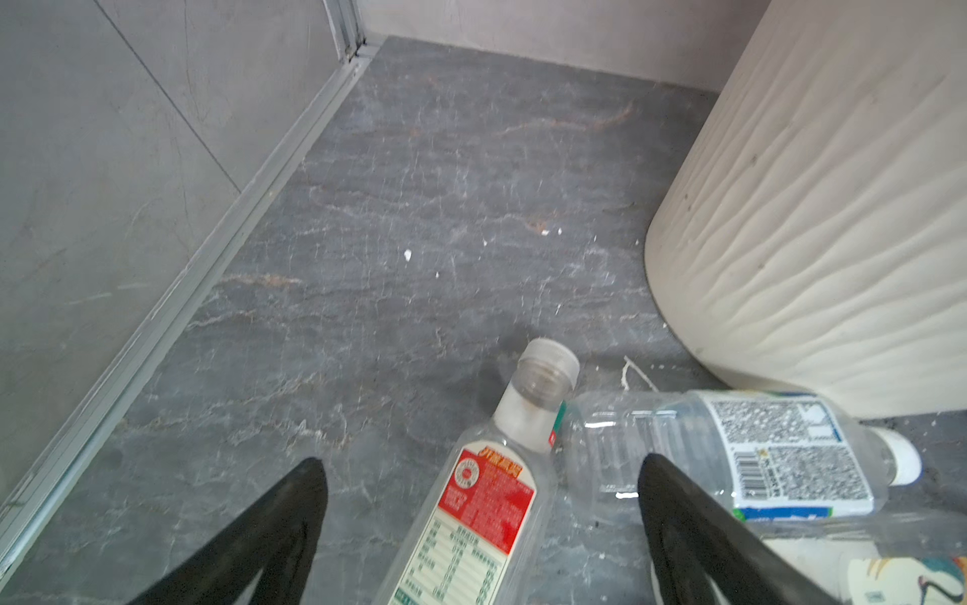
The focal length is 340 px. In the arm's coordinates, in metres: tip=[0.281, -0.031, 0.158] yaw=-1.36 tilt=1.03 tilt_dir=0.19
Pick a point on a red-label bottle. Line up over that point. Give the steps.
Red-label bottle: at (474, 523)
Going straight down, the gripper lands at: (474, 497)
Offset right in the picture ~ 0.000 m
Offset up in the picture ~ -0.010 m
Picture right, in the arm's axes = (cos(yaw), sin(yaw)) = (cos(-1.36), sin(-1.36)) = (0.209, -0.978)
Picture up, in the arm's axes = (-sin(yaw), cos(yaw)) = (0.978, 0.209)
Move = offset right * picture right + offset up * picture up = 0.000 * (0.209, -0.978) + (-0.010) * (0.978, 0.209) = (-0.010, -0.002) m
New position = tip + move = (0.281, -0.031) + (-0.010, -0.002) = (0.271, -0.033) m
Distance to move = sqrt((-0.010)**2 + (-0.002)**2) = 0.010 m
Lined up before the move (within 0.02 m)? 0.010 < 0.02, so yes
